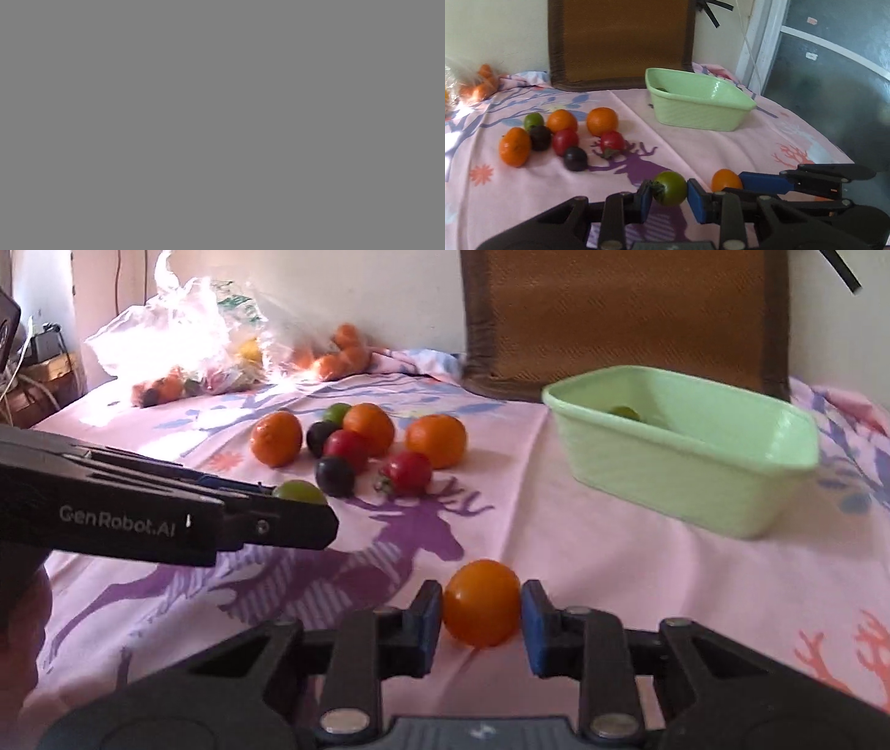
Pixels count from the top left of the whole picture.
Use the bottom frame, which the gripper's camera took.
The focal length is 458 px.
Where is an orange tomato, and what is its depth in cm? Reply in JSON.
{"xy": [482, 604], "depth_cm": 13.2}
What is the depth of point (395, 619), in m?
0.099
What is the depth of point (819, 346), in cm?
42.1
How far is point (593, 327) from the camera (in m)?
0.479
